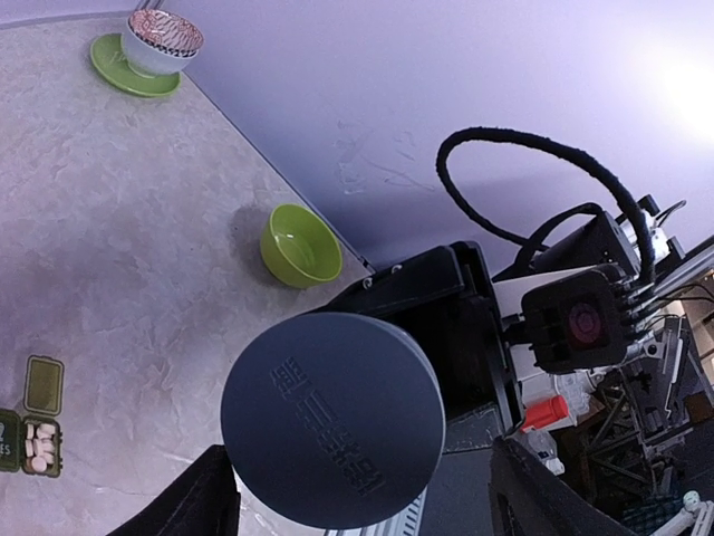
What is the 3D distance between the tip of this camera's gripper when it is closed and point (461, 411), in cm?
8.0

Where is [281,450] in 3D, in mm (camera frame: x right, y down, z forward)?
(-17, 40, 80)

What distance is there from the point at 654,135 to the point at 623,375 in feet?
12.941

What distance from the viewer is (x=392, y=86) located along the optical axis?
57.2 cm

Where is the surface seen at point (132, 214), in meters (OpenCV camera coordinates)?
(-0.234, -0.055, 0.360)

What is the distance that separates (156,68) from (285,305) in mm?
365

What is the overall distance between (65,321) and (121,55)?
0.406m

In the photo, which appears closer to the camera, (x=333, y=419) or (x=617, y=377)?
(x=333, y=419)

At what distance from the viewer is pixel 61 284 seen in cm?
26.8

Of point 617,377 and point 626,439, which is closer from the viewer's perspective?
point 626,439

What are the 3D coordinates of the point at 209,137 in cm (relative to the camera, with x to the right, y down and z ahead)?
(-21.3, -18.7, 51.7)

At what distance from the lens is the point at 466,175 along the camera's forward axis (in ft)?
1.995

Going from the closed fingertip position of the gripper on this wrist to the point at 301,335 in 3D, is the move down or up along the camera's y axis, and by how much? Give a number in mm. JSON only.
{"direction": "up", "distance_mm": 36}

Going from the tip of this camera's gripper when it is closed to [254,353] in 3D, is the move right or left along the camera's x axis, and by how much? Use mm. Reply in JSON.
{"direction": "left", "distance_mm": 24}

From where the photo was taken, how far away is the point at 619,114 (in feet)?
1.597

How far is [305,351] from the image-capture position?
82 mm

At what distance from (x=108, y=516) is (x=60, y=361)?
0.402 ft

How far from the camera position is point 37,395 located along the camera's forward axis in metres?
0.196

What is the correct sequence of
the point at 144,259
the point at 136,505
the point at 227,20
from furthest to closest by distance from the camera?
the point at 227,20 → the point at 144,259 → the point at 136,505

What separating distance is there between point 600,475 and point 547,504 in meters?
3.775

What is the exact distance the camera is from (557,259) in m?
0.225

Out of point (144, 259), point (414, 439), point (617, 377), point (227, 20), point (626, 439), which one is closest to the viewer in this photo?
point (414, 439)

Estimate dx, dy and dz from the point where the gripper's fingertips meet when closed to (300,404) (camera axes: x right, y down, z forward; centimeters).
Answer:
(-1.4, -2.1, -1.3)

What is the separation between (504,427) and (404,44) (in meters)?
0.556

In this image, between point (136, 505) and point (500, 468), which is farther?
point (136, 505)

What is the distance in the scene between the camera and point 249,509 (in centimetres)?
28.9

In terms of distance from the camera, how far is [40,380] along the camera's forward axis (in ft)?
0.664
